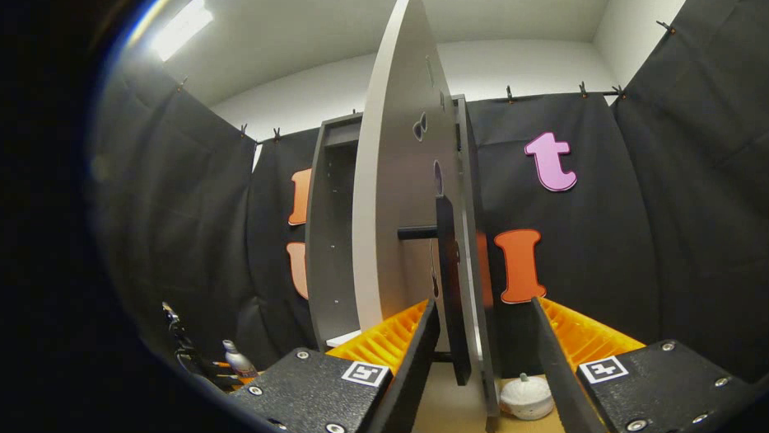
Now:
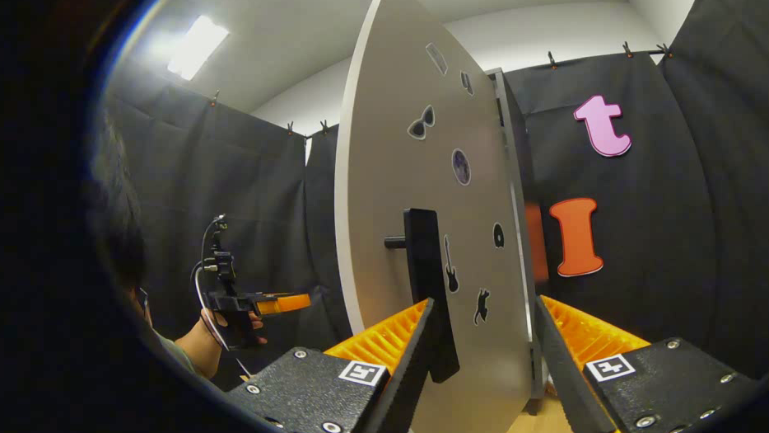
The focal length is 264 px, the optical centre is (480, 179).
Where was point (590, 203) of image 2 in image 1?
[534, 234]
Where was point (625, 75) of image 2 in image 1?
[577, 114]
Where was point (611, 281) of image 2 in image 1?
hidden
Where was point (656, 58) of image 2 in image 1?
[610, 99]
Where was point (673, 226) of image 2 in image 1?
[615, 257]
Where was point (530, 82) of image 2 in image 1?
[486, 115]
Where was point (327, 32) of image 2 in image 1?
[298, 37]
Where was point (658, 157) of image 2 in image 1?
[602, 193]
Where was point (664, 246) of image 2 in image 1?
[606, 276]
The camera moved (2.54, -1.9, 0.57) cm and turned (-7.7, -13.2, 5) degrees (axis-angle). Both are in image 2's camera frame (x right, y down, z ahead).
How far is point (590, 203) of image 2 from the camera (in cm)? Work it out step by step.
Same point in image 1: (534, 234)
Lens distortion: too large to triangulate
Depth ≈ 80.3 cm
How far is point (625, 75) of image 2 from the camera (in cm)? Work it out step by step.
Same point in image 1: (577, 114)
Lens distortion: too large to triangulate
Depth ≈ 87.9 cm
